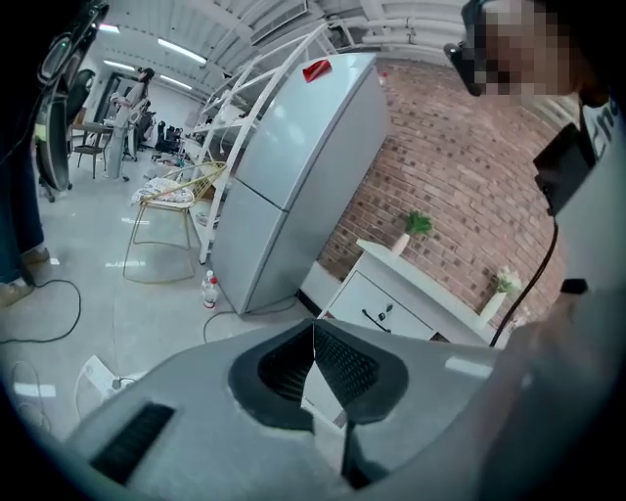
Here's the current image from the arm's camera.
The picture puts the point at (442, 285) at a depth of 71 cm.
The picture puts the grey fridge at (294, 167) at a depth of 52 cm.
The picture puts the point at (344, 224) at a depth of 105 cm.
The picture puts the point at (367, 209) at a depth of 96 cm.
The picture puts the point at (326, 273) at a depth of 110 cm.
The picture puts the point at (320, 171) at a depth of 59 cm.
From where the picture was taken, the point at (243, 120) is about 68 cm away.
